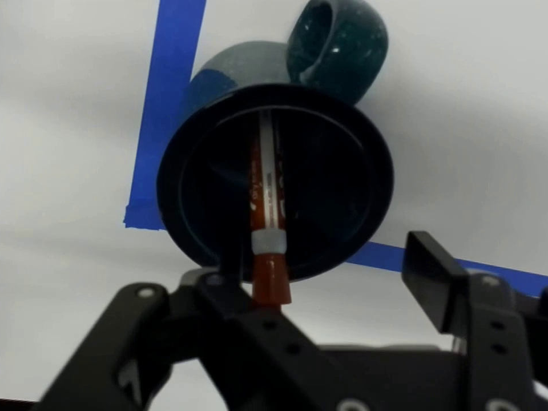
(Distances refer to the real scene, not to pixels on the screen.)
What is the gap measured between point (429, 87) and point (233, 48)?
0.407 feet

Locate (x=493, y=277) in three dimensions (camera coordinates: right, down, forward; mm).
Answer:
(64, 21, 128)

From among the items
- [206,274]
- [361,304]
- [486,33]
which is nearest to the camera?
[206,274]

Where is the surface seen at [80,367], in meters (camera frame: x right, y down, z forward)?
(-0.040, 0.034, 0.085)

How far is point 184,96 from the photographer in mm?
240

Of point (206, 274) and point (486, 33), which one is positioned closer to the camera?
point (206, 274)

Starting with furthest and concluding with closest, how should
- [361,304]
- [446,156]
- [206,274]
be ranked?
[361,304] > [446,156] > [206,274]

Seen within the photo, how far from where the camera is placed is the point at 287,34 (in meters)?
0.236

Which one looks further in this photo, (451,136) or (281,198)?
(451,136)

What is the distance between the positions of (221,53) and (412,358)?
193mm

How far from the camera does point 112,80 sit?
239 mm

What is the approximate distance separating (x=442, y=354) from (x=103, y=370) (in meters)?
0.074

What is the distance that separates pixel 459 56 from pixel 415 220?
12.3 centimetres

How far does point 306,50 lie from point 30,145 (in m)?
0.179

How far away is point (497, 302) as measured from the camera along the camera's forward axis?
0.375ft

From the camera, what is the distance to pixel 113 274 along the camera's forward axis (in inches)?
12.60

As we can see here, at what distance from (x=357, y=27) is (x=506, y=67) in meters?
0.147

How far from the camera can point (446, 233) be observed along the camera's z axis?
341 mm

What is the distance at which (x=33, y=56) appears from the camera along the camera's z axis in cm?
22.6

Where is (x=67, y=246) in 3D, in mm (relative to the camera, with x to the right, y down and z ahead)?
(-153, 31, 300)

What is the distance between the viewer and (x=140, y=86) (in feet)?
0.796

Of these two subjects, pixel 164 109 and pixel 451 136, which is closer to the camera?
pixel 164 109

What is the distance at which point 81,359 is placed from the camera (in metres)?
0.087
